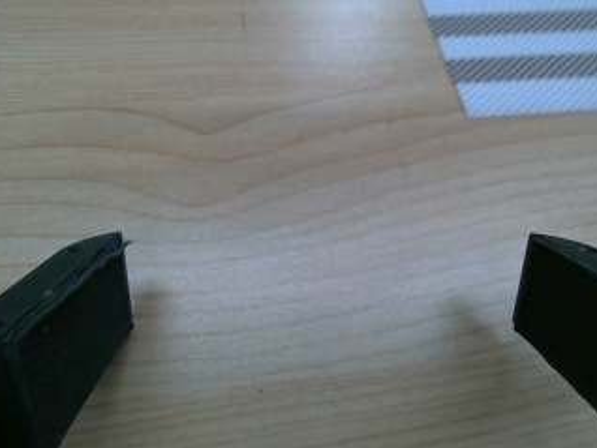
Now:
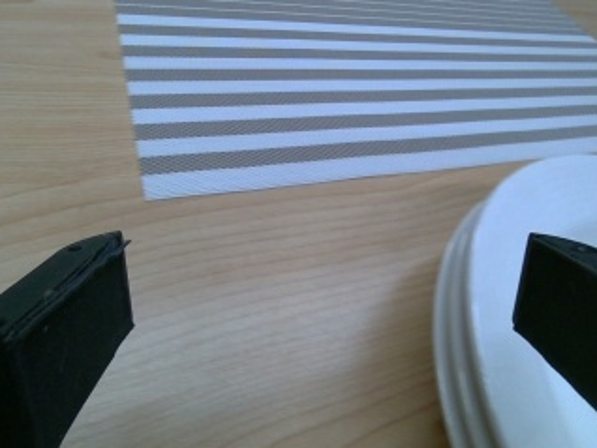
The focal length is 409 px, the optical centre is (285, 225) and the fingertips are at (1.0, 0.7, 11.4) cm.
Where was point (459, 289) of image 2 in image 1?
out of view
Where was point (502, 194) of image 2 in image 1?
out of view
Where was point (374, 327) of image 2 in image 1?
out of view
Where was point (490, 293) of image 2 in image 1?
out of view
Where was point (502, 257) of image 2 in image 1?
out of view
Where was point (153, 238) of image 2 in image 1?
[489, 170]
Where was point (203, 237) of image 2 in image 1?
[556, 172]
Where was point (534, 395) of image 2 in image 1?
out of view
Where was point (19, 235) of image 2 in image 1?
[327, 154]
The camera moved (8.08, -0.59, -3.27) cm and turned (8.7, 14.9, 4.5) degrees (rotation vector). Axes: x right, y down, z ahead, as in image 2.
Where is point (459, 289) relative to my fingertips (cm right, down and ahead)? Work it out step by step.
Same point in image 1: out of view, so can't triangulate
Depth by eye: about 12.6 cm
Right of the camera = (x - centre x) * depth / focal length = (459 - 285) * 12.6 / 409 = 5.4 cm
Down from the camera = (y - centre y) * depth / focal length = (289 - 225) * 12.6 / 409 = 2.0 cm
Offset = (right, down, depth) - fingertips = (5.4, 2.0, 12.6) - (1.0, 0.7, 11.4) = (4.4, 1.3, 1.2) cm
Is that point where the fingertips would close? maybe
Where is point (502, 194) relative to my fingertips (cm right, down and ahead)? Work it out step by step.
Same point in image 1: out of view, so can't triangulate
Depth by eye: about 14.8 cm
Right of the camera = (x - centre x) * depth / focal length = (502 - 285) * 14.8 / 409 = 7.9 cm
Down from the camera = (y - centre y) * depth / focal length = (194 - 225) * 14.8 / 409 = -1.1 cm
Offset = (right, down, depth) - fingertips = (7.9, -1.1, 14.8) - (1.0, 0.7, 11.4) = (6.9, -1.8, 3.4) cm
Is that point where the fingertips would close? no
